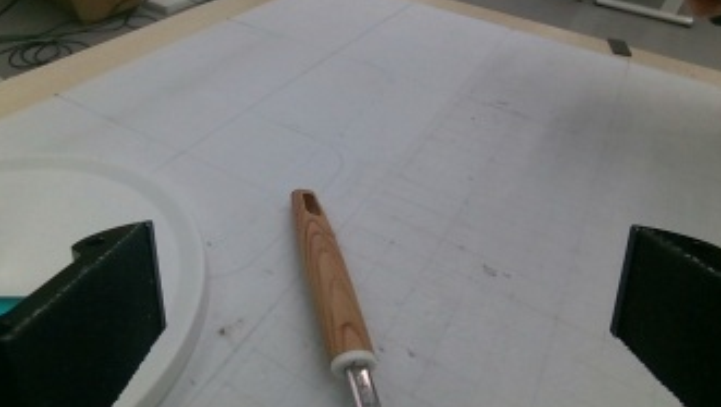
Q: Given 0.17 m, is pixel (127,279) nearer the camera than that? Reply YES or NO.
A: YES
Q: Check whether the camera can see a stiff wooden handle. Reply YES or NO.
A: YES
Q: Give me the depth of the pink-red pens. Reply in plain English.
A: I don't see the pink-red pens anywhere in the frame.
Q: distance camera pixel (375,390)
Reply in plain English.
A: Approximately 0.192 m.
